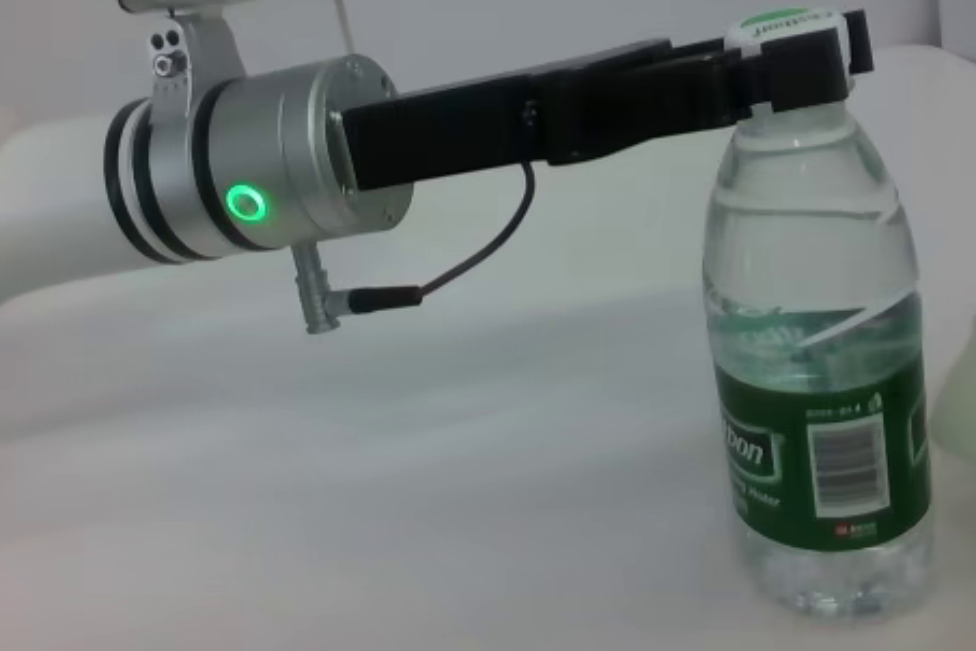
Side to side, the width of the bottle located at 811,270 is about 6 cm.
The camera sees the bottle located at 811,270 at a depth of 35 cm.
